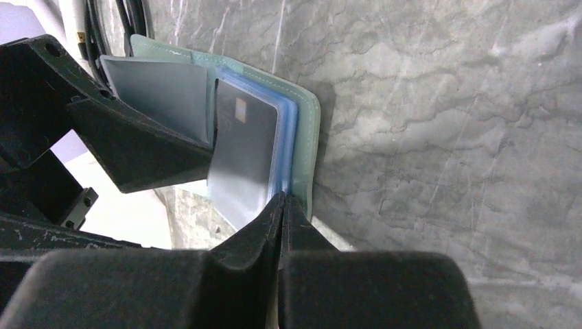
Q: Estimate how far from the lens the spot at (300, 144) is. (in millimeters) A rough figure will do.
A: 136
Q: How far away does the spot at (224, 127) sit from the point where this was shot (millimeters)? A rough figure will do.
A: 172
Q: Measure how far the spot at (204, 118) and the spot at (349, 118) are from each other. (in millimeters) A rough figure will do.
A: 103
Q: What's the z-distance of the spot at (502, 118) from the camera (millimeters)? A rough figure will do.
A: 81
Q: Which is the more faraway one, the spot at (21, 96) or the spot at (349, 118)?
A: spot at (21, 96)
